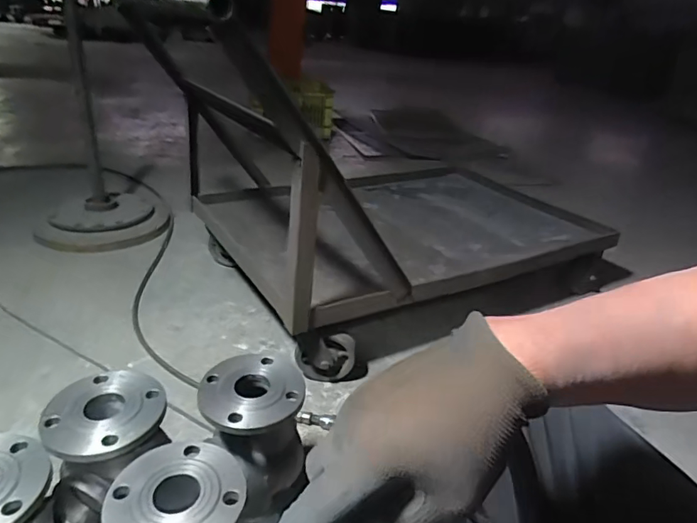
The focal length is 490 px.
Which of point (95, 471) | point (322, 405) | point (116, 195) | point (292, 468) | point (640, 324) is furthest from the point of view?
point (116, 195)

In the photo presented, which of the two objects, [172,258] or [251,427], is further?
[172,258]

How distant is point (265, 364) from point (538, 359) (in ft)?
1.89

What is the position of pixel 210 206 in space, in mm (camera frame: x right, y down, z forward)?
(-413, -164, 1472)

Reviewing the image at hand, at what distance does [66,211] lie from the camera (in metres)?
1.69

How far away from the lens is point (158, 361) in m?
1.16

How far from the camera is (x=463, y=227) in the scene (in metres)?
1.69

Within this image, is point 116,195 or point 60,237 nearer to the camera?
point 60,237

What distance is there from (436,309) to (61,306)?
1.05 metres

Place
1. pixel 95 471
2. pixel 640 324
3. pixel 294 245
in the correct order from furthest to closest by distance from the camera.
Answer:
pixel 294 245 → pixel 95 471 → pixel 640 324

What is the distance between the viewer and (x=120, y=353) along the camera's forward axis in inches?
46.60

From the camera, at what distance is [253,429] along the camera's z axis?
66.9cm

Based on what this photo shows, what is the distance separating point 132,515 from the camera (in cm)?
54.2

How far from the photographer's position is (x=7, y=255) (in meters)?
1.51

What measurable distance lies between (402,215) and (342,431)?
1485 mm

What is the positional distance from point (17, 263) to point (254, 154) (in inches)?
30.80

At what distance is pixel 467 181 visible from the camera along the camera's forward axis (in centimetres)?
213.6

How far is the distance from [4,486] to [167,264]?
3.686 feet

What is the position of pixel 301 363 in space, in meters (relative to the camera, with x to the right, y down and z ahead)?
(-0.109, 0.239, 1.150)

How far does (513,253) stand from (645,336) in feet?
4.14

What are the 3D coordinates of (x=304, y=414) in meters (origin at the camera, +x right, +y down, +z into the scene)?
(-0.092, 0.321, 1.040)

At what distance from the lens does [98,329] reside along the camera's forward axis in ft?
4.11

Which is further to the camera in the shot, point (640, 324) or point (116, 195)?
point (116, 195)
